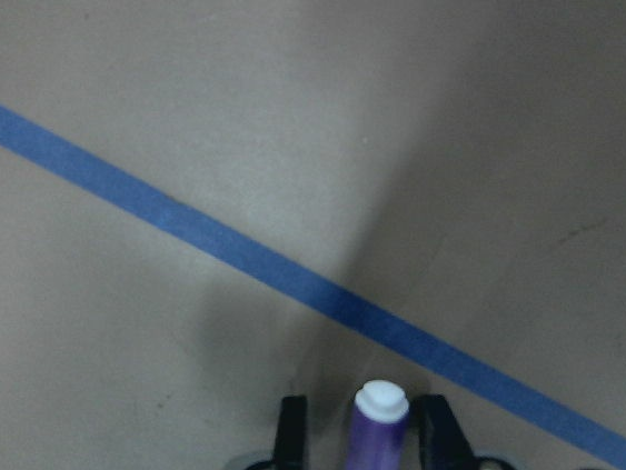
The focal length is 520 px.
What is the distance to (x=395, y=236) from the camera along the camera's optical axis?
14.2 centimetres

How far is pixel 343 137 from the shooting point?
136 mm

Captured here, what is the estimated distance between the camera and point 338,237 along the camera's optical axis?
0.469ft

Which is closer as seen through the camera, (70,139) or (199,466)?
(70,139)

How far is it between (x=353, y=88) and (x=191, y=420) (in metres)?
0.11

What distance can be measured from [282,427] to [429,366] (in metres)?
0.05

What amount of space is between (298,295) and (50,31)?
0.09 m

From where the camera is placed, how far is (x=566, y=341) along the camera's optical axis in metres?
0.15

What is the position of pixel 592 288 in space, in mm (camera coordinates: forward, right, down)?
(143, 78, 15)

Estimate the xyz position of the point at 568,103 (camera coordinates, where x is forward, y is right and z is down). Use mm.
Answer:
(131, 65, -34)

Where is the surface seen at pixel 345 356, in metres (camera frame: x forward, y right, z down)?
(0.152, 0.010, 0.036)

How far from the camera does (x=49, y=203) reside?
14.4 cm

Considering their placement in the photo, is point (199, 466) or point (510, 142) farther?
point (199, 466)

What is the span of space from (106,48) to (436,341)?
0.12 m

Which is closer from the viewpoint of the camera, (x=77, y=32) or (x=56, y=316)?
(x=77, y=32)

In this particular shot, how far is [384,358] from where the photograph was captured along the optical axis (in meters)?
0.15

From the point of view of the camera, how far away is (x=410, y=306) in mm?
147

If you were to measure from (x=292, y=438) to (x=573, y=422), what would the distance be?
0.09 m

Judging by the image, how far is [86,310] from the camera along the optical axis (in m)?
0.15

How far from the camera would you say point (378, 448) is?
0.14m

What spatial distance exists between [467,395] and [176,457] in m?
0.09
